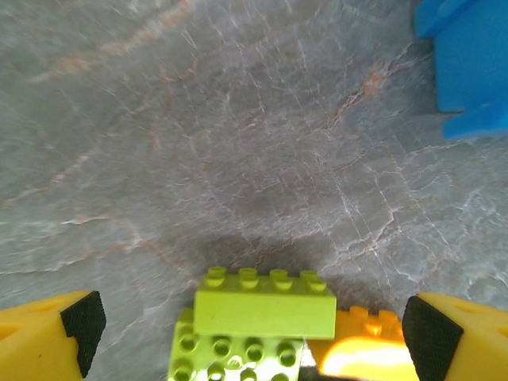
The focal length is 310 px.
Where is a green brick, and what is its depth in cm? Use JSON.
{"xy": [262, 305], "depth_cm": 13.9}
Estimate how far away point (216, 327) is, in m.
0.14
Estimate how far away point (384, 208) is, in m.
0.17
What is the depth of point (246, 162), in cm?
17.0
